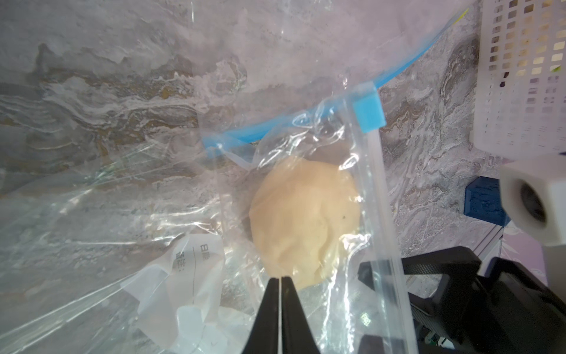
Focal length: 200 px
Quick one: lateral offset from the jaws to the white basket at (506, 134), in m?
The left-right offset of the white basket at (506, 134) with respect to the end effector is 0.310m to the right.
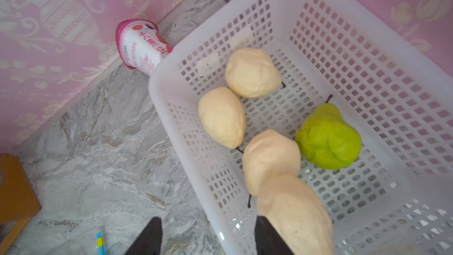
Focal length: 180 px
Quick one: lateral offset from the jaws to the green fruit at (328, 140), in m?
The left-right offset of the green fruit at (328, 140) with respect to the end effector is 0.144m to the right.
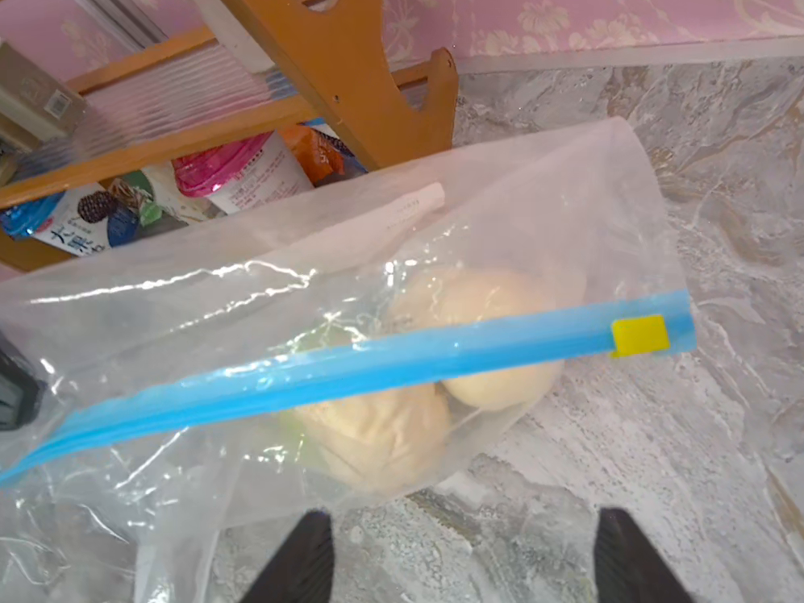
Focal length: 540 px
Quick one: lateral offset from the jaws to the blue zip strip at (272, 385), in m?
The left-right offset of the blue zip strip at (272, 385) with respect to the end effector is 0.056m to the left.
